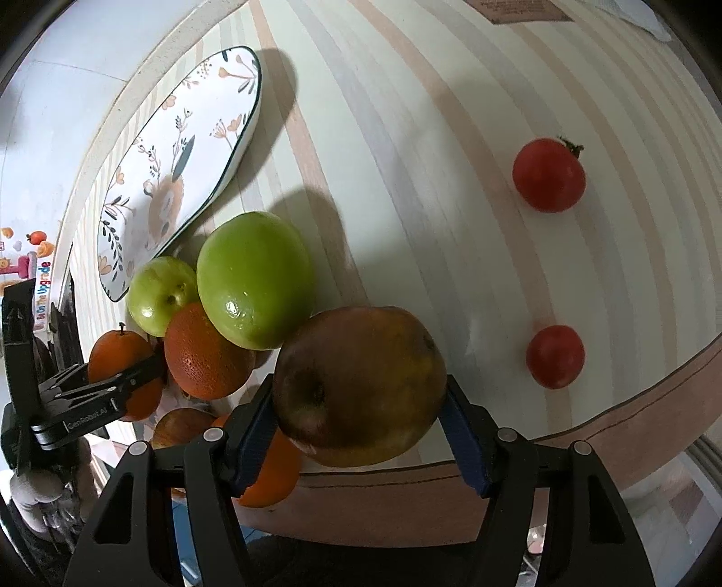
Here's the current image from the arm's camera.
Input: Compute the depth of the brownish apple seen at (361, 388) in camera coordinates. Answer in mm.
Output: 76mm
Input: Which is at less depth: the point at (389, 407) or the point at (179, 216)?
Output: the point at (389, 407)
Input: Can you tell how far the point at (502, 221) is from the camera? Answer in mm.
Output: 106mm
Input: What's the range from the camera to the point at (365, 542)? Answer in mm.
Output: 145mm
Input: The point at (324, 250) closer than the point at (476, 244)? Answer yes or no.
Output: no
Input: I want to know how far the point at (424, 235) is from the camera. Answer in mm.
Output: 118mm
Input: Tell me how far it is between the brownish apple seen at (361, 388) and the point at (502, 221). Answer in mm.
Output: 90mm
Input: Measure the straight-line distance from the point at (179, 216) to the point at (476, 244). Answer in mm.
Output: 195mm
